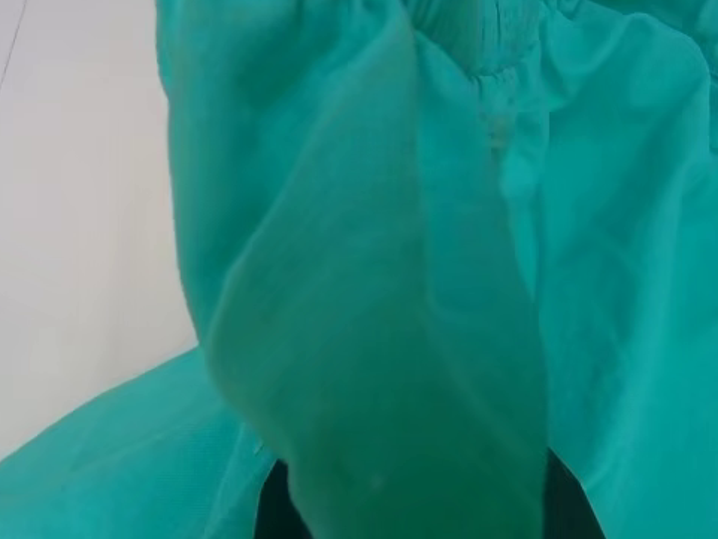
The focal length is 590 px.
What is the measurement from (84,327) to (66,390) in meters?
0.025

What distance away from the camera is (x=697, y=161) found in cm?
14.1

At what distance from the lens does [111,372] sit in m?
0.204

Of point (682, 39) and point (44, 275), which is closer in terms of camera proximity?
point (682, 39)

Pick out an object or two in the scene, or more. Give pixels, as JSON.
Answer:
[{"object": "cloth", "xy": [394, 391]}]

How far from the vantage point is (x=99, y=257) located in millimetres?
235

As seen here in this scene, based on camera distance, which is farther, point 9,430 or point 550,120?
point 9,430

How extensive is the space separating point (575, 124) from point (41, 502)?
0.549 ft

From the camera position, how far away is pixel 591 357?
0.120 metres

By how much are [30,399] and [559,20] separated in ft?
0.684

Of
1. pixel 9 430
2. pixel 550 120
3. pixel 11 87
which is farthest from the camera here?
pixel 11 87

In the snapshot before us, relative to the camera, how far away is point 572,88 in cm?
14.2

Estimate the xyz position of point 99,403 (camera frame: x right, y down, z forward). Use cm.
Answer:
(-8.0, 4.2, 17.8)

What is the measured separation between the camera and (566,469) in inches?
2.87

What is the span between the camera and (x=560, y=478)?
7.1 cm

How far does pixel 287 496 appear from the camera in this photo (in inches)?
2.66

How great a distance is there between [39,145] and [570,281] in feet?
0.865

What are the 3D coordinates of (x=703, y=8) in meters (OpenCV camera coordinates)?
(0.088, -0.067, 0.155)
